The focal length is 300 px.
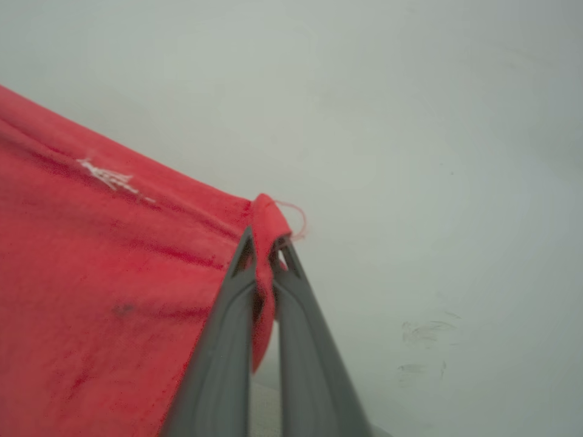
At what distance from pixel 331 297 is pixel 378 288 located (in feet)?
0.22

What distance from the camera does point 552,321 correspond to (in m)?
0.44

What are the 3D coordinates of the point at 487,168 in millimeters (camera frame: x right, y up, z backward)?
(261, 67, -417)

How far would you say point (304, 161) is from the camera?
41.6cm

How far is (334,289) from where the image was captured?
429 millimetres

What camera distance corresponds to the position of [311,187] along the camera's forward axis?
41.9 cm

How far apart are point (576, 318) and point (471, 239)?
7.93 inches

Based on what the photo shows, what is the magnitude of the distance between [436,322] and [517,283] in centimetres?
12.1

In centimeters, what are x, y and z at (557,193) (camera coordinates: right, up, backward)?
(35.9, 3.4, -42.4)

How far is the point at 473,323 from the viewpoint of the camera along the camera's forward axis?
1.421 ft

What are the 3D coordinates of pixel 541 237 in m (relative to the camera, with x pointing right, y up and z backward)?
(0.339, -0.025, -0.427)

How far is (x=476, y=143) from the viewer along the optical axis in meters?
0.41

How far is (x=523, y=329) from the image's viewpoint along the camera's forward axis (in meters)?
0.44

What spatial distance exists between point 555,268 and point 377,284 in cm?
24.5

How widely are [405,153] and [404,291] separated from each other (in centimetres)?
18.9

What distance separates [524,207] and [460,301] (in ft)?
0.50

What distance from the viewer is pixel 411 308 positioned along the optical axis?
0.43 m

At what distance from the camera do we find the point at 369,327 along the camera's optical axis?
43.3 centimetres
